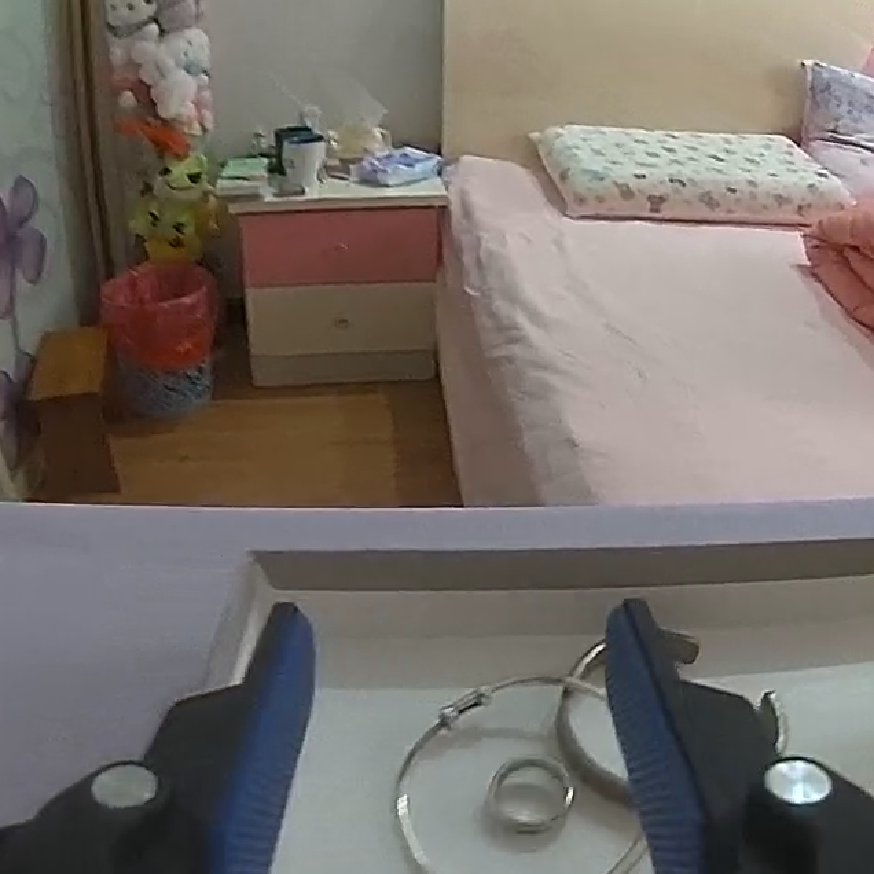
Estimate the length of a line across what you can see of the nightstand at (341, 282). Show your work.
True size ≈ 45.9 cm
Edges: (337, 181), (346, 380)
Size in the image = √((346 - 337)² + (380 - 181)²) = 199 px
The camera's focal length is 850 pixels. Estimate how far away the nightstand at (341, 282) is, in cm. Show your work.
Depth = focal length × true size / size in the image = 850 × 45.9 / 199 = 196.1 cm
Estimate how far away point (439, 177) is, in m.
1.87
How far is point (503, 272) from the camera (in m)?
1.42
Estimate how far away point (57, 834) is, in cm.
6.5
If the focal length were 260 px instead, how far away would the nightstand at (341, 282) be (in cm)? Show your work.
Depth = focal length × true size / size in the image = 260 × 45.9 / 199 = 60.0 cm
